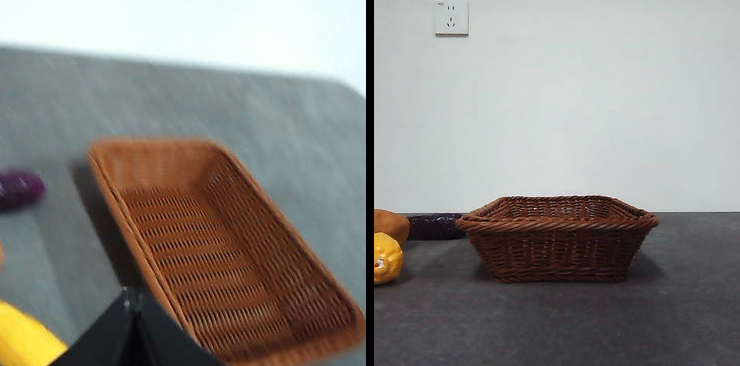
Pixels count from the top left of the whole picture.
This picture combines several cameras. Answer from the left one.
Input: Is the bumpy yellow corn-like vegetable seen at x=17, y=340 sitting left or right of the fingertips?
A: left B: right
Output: A: left
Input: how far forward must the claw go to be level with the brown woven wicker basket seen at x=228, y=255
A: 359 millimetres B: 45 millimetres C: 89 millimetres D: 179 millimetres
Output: A: 359 millimetres
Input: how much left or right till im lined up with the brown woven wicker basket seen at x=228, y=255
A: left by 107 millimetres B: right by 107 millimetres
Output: B: right by 107 millimetres
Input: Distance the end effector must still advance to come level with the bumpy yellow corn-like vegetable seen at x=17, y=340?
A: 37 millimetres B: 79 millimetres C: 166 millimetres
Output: C: 166 millimetres
